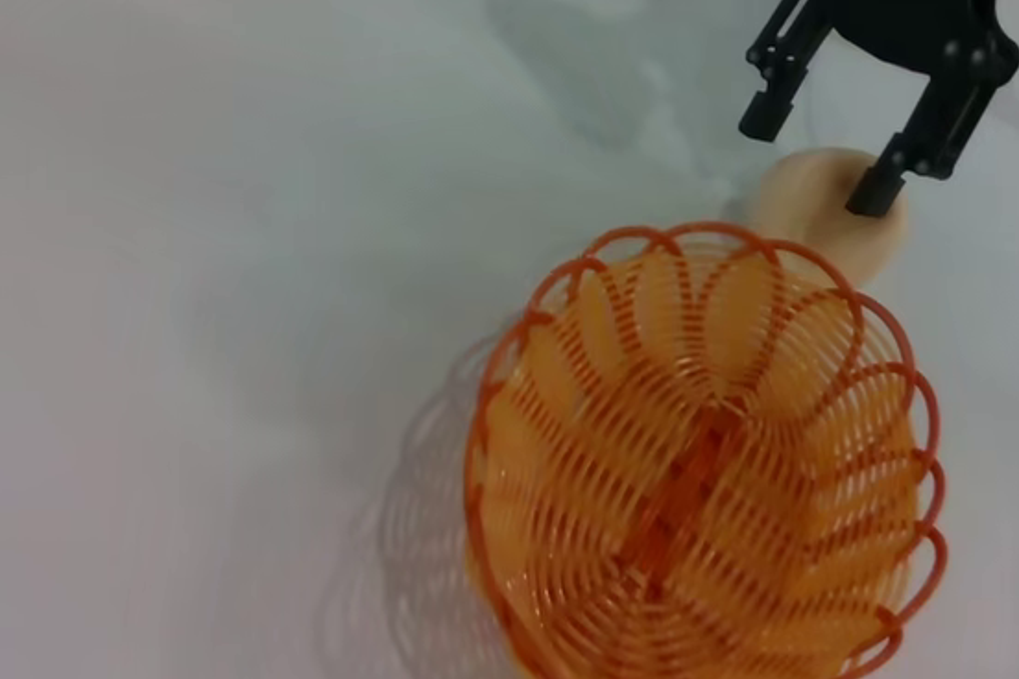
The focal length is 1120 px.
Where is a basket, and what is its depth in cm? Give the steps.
Position in the image: (696, 465)
Edge pixels: (467, 454), (935, 454)
Apparent size = 935 − 467 = 468 px
Real size ≈ 13.8 cm
Depth = focal length × real size ÷ apparent size = 1120 × 13.8 ÷ 468 = 33.0 cm
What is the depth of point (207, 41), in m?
0.436
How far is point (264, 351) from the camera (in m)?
0.350
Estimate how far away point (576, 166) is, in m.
0.452
